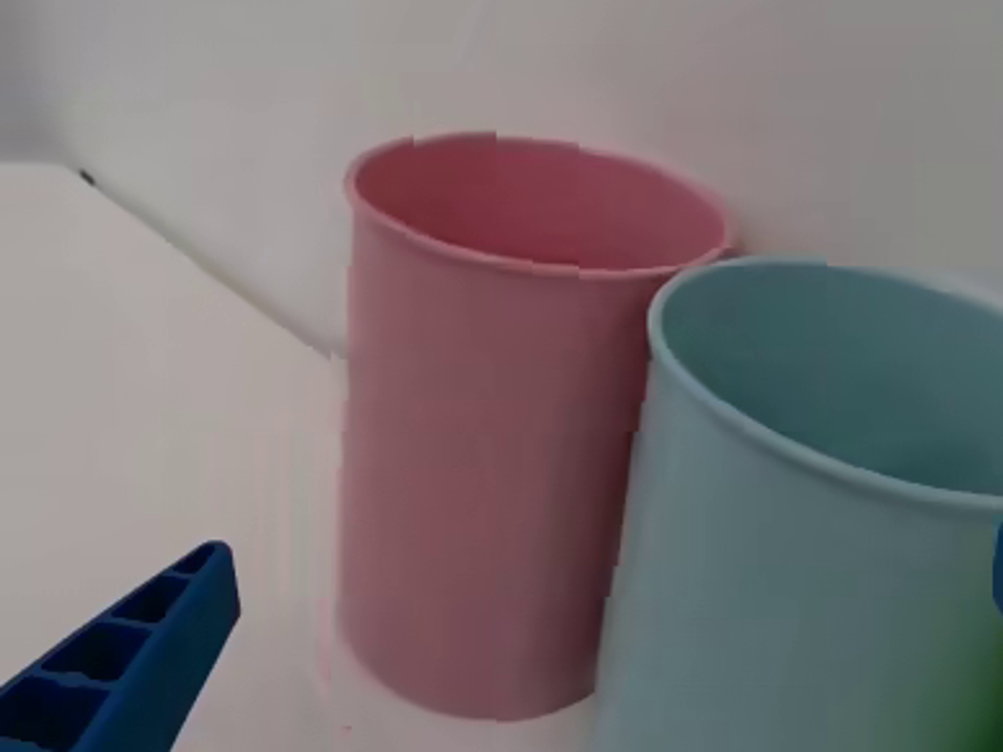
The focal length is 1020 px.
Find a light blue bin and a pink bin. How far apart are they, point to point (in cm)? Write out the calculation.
Light blue bin: at (841, 629), depth: about 28.9 cm
Pink bin: at (505, 422), depth: about 38.8 cm
Offset across the image: about 11.5 cm
Depth offset = 38.8 - 28.9 = 9.9 cm
Distance = sqrt(offset across the image^2 + depth offset^2) = sqrt(11.5^2 + 9.9^2) = 15.2 cm
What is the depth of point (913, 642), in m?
0.29
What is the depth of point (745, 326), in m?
0.40
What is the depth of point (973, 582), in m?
0.28
